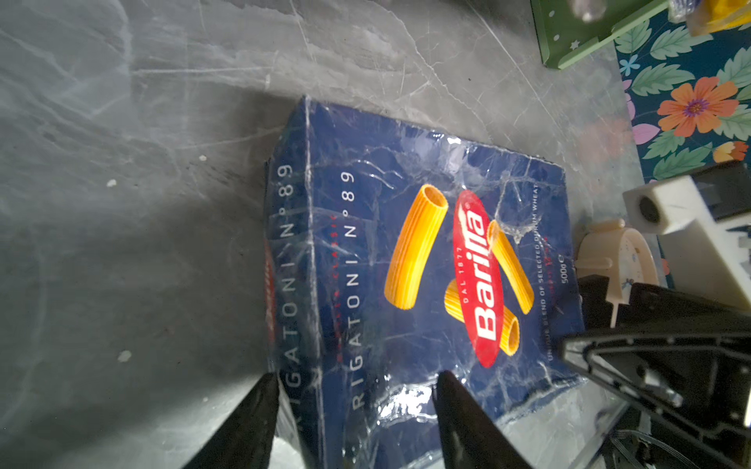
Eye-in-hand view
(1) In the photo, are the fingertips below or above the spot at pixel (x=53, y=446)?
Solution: above
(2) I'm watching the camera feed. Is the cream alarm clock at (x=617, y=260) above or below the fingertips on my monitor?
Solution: above
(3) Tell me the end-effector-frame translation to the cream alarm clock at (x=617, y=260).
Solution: right: 285 millimetres / down: 62 millimetres / forward: 181 millimetres
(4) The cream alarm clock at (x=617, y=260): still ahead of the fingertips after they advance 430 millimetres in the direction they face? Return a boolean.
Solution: false
